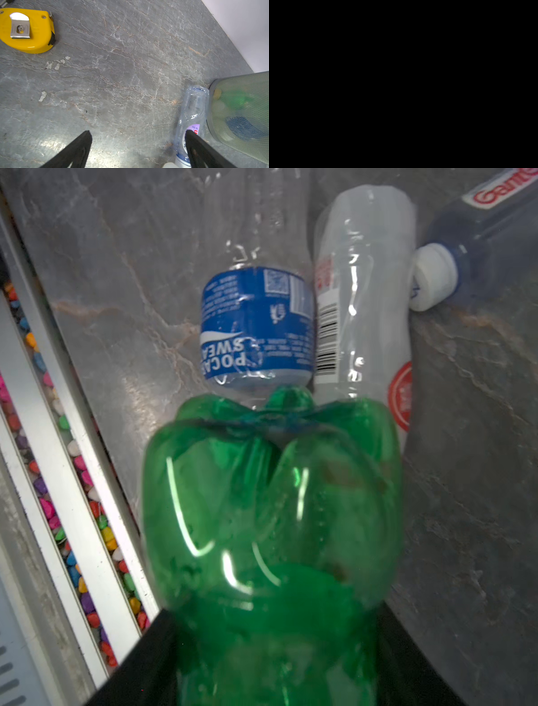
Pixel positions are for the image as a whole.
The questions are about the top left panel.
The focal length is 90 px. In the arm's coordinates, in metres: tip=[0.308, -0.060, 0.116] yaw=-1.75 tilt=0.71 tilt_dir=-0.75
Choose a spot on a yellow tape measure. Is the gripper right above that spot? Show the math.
Yellow tape measure: at (27, 30)
Where the gripper would land: (113, 116)
Offset right in the picture: about -0.122 m
Offset up in the picture: about 0.120 m
Picture right, in the arm's axes = (cos(yaw), sin(yaw)) = (cos(-1.75), sin(-1.75)) = (-0.178, -0.984)
Picture up, in the arm's axes = (-sin(yaw), cos(yaw)) = (0.984, -0.178)
Move = offset right * picture right + offset up * picture up = -0.122 * (-0.178, -0.984) + 0.120 * (0.984, -0.178) = (0.140, 0.099) m
New position = tip + move = (0.308, -0.060) + (0.140, 0.099) = (0.448, 0.039) m
Length of the move = sqrt(0.140^2 + 0.099^2) = 0.171 m
Lined up (within 0.02 m)? 0.171 >= 0.02, so no
